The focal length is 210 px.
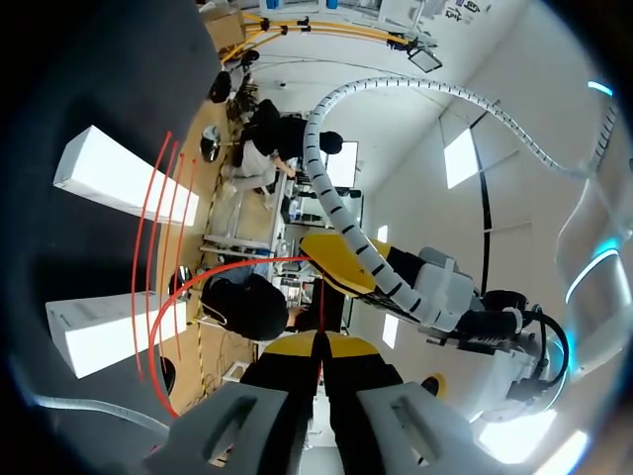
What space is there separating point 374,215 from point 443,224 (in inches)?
132.96

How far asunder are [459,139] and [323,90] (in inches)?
72.19

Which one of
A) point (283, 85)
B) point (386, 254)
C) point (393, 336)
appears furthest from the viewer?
point (393, 336)

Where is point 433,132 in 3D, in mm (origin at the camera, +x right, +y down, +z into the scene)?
(1713, -1682, 2539)

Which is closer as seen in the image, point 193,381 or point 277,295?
point 277,295

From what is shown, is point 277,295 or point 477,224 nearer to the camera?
point 277,295

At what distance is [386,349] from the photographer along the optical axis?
3.400 metres

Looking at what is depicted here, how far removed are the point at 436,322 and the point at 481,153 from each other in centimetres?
234.9

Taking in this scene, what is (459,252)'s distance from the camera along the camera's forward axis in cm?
191.7

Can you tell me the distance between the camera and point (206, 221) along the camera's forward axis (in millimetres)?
1837

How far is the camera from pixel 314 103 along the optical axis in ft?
8.243

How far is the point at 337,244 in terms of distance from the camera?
11.2 cm

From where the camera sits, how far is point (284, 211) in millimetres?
1906

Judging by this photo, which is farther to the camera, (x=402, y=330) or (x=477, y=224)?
(x=402, y=330)

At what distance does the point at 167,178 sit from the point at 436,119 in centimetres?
336.3

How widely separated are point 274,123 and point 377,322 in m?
4.145

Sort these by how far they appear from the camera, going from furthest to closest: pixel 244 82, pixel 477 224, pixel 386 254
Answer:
pixel 244 82 → pixel 477 224 → pixel 386 254

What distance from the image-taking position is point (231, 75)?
4.117ft

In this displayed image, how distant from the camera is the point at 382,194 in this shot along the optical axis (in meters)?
5.029

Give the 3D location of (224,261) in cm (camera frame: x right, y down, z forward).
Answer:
(-117.1, 23.6, 230.4)

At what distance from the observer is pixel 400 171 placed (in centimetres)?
397.1

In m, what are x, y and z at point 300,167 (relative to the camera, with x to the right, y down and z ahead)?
(-0.250, -0.859, 2.302)

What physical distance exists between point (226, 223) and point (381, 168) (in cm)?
348.8
